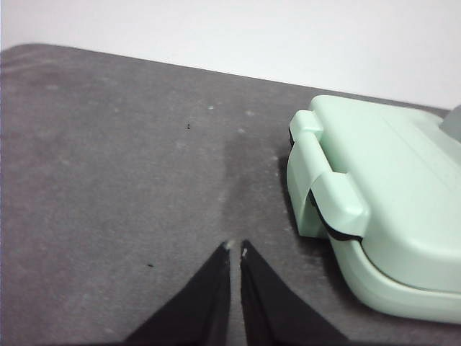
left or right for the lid right
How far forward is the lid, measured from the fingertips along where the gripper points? 10.7 cm
